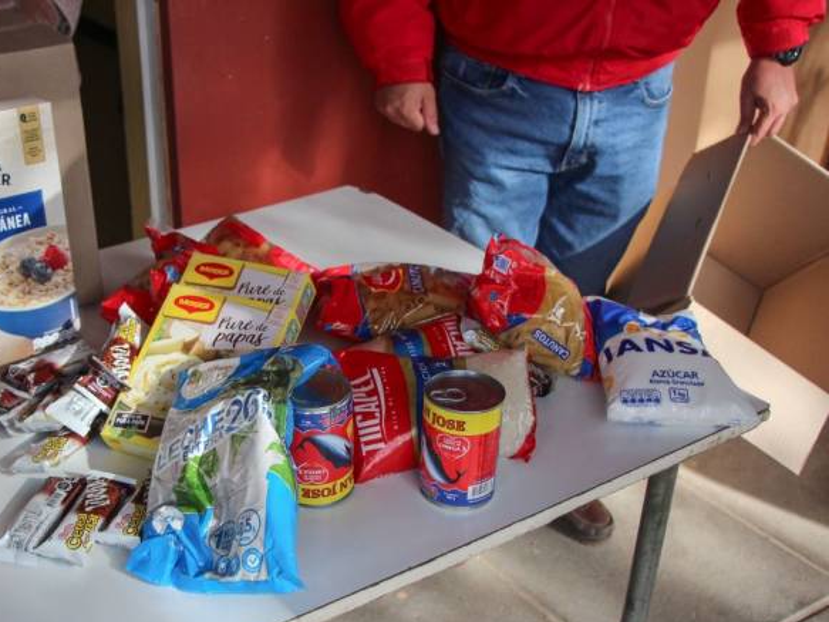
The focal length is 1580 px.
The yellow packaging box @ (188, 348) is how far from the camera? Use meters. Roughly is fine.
1.47 m, roughly.
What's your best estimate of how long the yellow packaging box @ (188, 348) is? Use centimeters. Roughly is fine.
It's 19 cm long.
